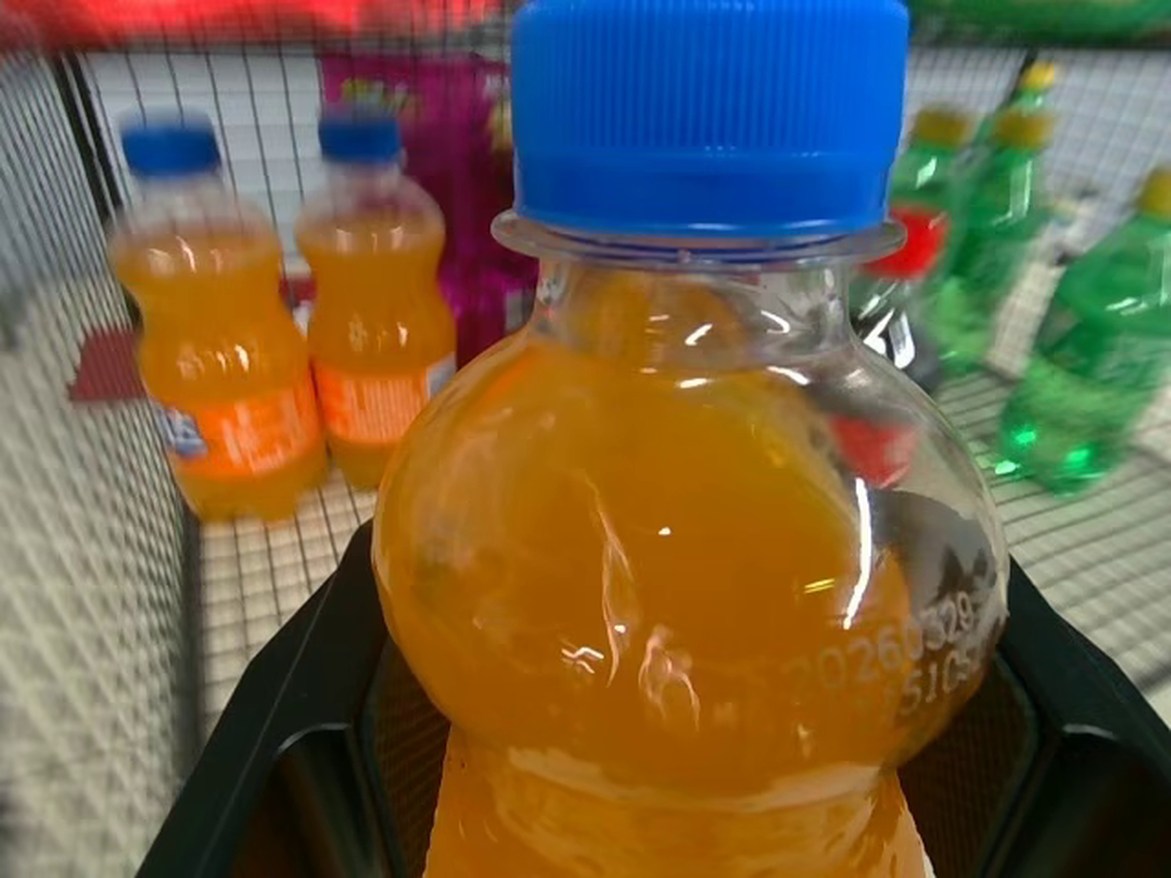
Prompt: How wide is the bottle @ 193,251, for grasping purposes? Roughly is fine.
Response: The real-world width of the bottle @ 193,251 is close to 6 centimeters.

Prompt: The bottle @ 193,251 — how long is it? Roughly is fine.
Response: The longest measurement of the bottle @ 193,251 is around 16 centimeters.

